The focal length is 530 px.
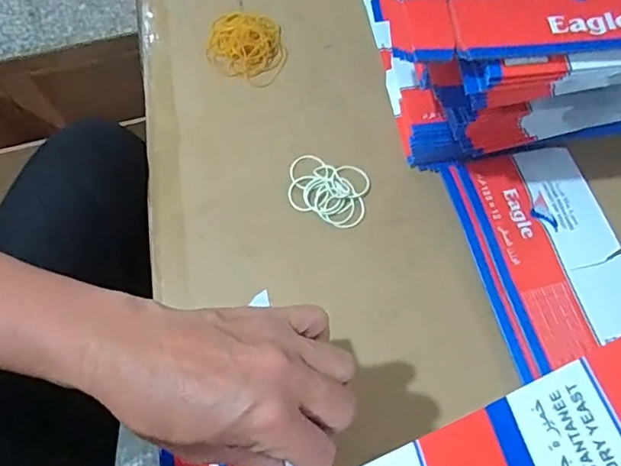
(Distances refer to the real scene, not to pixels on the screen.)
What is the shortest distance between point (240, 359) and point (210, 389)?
0.019m

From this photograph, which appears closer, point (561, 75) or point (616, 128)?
point (561, 75)

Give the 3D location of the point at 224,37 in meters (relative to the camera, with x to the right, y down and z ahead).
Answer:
(-0.089, -0.202, 0.547)

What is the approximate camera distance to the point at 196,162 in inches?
19.57

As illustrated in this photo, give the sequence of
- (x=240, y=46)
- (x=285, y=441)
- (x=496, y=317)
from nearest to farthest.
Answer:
1. (x=285, y=441)
2. (x=496, y=317)
3. (x=240, y=46)

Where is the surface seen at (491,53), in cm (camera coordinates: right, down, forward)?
(11.4, -11.3, 33.4)

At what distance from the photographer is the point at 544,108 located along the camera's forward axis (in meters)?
0.427

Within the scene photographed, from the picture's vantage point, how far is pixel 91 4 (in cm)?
176.6

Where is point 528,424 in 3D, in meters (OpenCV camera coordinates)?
(0.089, 0.078, 0.216)

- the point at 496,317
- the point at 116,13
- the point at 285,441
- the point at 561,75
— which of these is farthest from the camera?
the point at 116,13

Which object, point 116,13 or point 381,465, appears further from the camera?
point 116,13

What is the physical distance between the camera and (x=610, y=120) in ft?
1.461

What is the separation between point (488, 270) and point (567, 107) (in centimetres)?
14.7

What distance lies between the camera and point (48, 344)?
0.250 m

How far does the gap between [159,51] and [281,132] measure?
168 mm

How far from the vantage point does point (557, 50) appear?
33.8 centimetres

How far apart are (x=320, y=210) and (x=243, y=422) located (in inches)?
10.22

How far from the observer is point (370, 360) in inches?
16.42

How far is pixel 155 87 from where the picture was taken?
0.532 meters

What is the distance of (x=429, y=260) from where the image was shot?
17.22 inches

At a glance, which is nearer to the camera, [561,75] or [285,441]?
[285,441]

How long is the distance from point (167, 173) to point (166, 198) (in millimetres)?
27

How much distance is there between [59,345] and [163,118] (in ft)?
1.034
